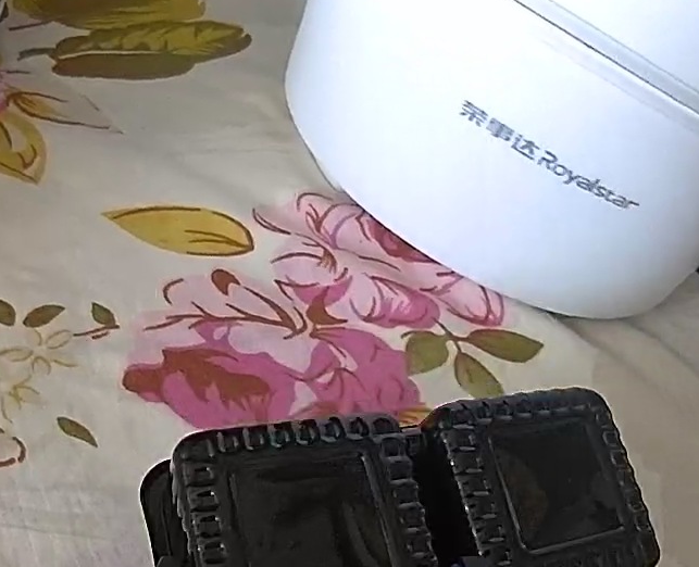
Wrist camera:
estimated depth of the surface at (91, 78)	27cm
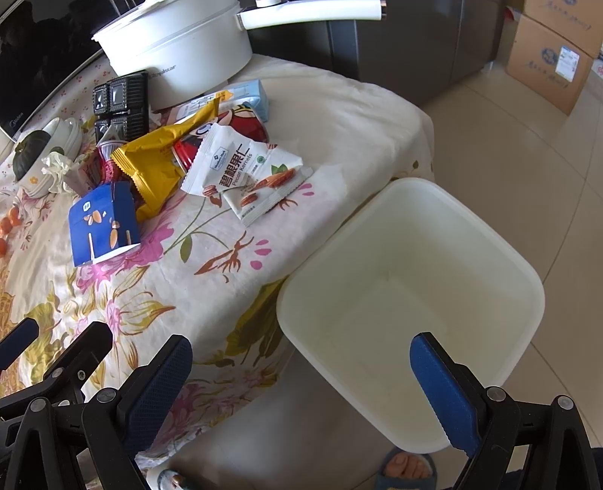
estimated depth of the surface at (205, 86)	31cm
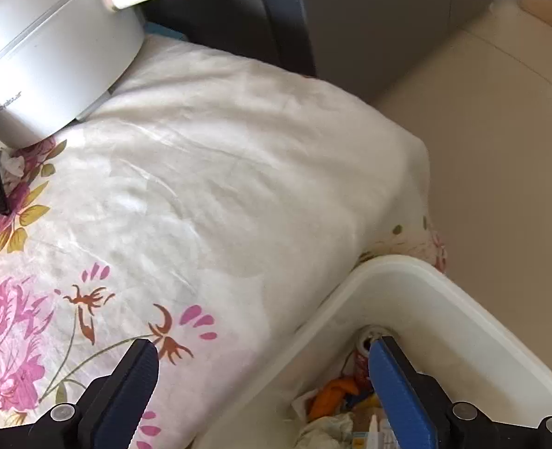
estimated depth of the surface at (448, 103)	56cm
